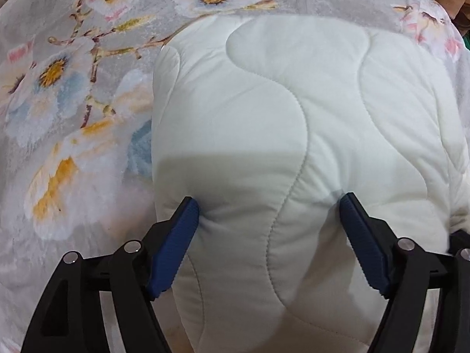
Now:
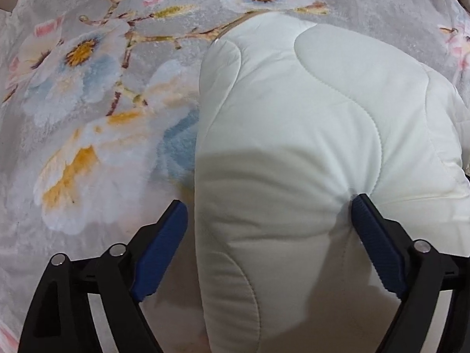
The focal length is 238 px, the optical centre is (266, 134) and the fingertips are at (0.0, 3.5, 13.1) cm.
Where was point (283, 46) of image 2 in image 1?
[216, 45]
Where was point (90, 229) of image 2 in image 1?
[77, 233]
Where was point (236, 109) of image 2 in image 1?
[175, 110]
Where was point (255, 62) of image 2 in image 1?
[191, 64]
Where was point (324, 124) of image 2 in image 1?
[248, 115]
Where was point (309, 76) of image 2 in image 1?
[237, 68]
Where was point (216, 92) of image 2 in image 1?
[161, 96]
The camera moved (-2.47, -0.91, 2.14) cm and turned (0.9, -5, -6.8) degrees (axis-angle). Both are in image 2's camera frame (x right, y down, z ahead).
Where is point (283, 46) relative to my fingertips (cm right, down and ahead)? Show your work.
Match in image 1: (216, 45)
Lens distortion: too large to triangulate
Depth ≈ 15.0 cm
Right of the camera ≈ 1.1 cm
Down from the camera ≈ -5.9 cm
Offset = (right, down, depth) − fingertips = (1.1, -5.9, 15.0) − (0.0, 3.5, 13.1) = (1.1, -9.4, 1.9) cm
Between the fingers? no
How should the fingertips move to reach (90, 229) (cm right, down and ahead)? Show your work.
Match in image 1: (77, 233)
Lens distortion: too large to triangulate
Depth ≈ 17.2 cm
Right of the camera ≈ -17.4 cm
Down from the camera ≈ 9.4 cm
Offset = (right, down, depth) − fingertips = (-17.4, 9.4, 17.2) − (0.0, 3.5, 13.1) = (-17.4, 5.9, 4.1) cm
Between the fingers? no
